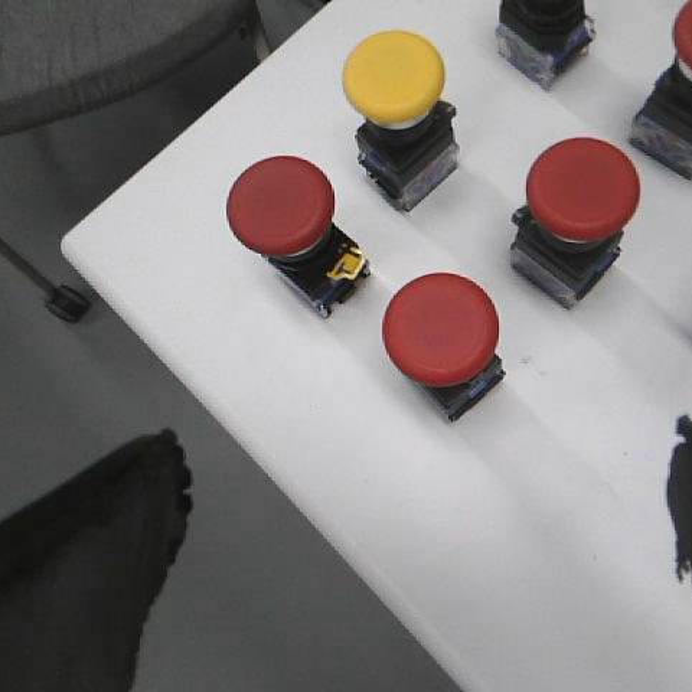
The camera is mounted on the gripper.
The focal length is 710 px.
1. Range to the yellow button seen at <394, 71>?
258 mm
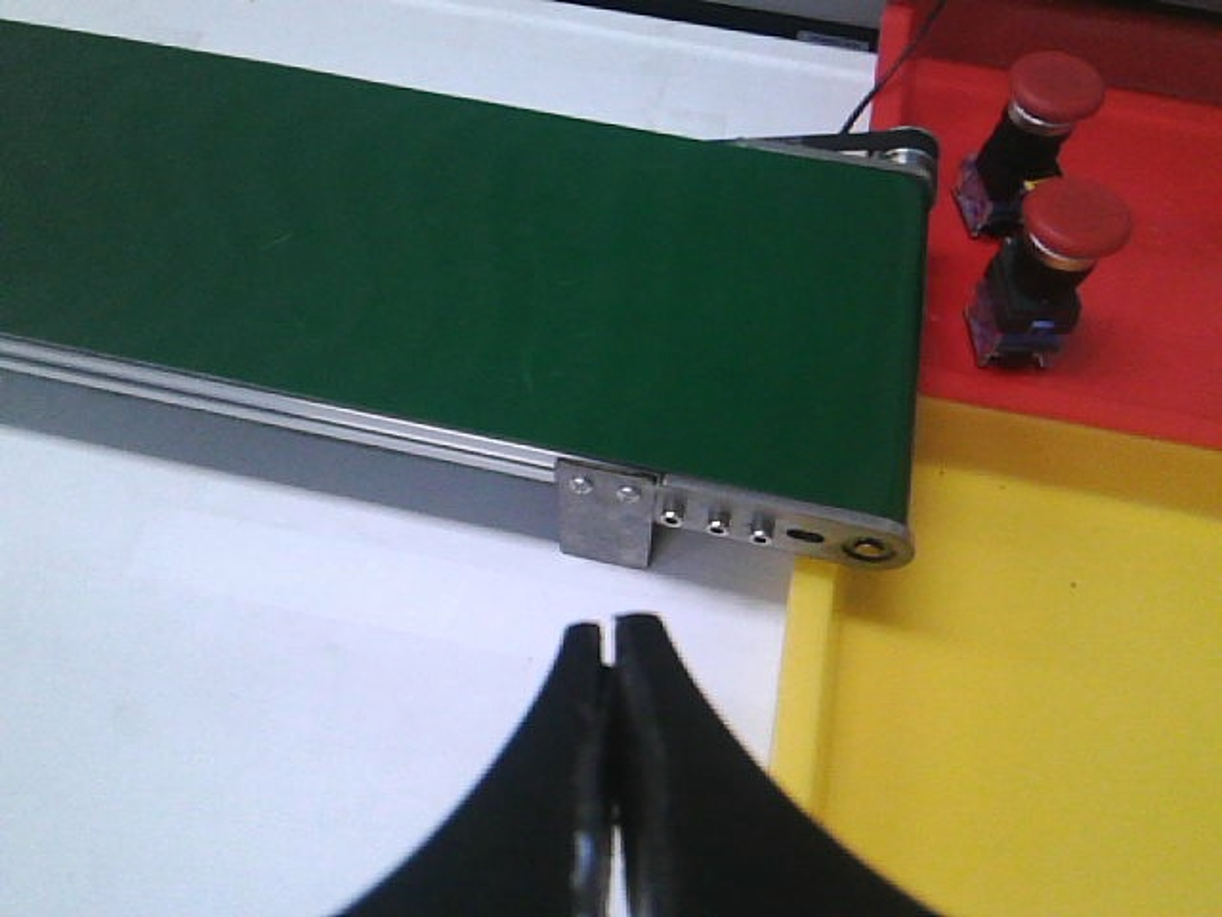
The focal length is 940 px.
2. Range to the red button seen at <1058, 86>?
381 mm
